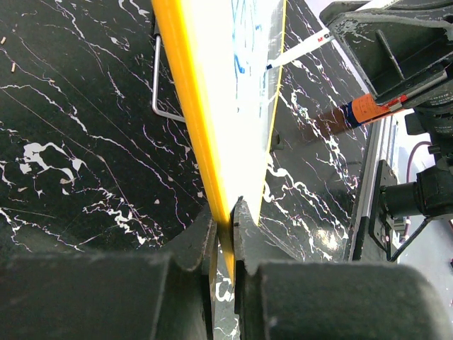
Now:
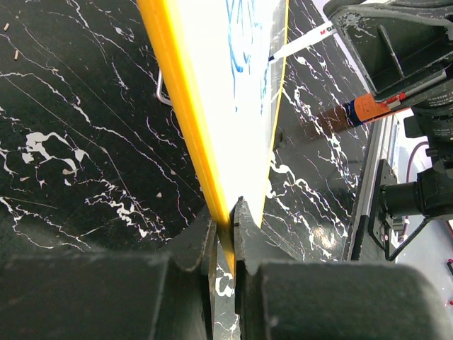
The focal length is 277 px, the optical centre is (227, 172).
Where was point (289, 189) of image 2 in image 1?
[288, 192]
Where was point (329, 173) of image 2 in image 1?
[328, 175]
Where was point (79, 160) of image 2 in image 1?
[76, 169]
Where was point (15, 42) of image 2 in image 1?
[12, 55]
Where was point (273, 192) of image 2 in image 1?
[271, 196]
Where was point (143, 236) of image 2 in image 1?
[141, 243]
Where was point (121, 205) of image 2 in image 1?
[119, 212]
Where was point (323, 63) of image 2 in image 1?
[320, 66]
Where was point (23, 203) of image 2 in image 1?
[21, 213]
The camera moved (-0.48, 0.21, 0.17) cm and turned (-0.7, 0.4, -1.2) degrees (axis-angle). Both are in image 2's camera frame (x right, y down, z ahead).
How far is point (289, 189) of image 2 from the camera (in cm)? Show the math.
In image 1: (288, 192)
Lens distortion: small
Without the rotation = (288, 192) rotated by (0.7, -0.4, 1.2) degrees = (286, 190)
Disparity in x = 286 − 289 = -3 px, too small to triangulate
Depth by eye ≈ 37.7 cm
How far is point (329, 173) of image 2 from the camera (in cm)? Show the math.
In image 1: (328, 175)
Lens distortion: small
Without the rotation = (328, 175) rotated by (0.7, -0.4, 1.2) degrees = (326, 174)
Disparity in x = 326 − 329 = -3 px, too small to triangulate
Depth by eye ≈ 45.4 cm
